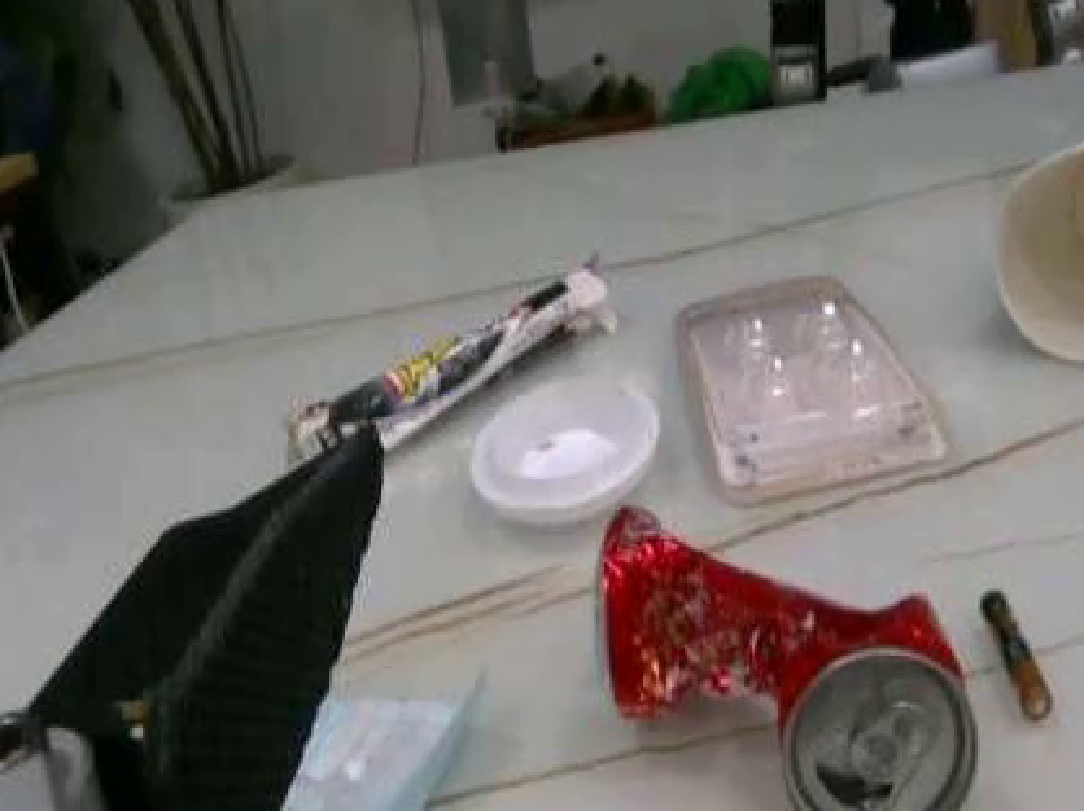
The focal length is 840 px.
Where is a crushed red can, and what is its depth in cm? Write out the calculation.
Pixel: (877, 729)
Endpoints: (603, 639), (977, 755)
Apparent span = sqrt((977 - 603)^2 + (755 - 639)^2) = 392 px
Physical span ≈ 11.5 cm
Distance from the camera = focal length * physical span / apparent span = 840 * 11.5 / 392 = 24.6 cm
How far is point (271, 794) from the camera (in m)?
0.088
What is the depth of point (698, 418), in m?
0.450
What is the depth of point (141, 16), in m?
2.215
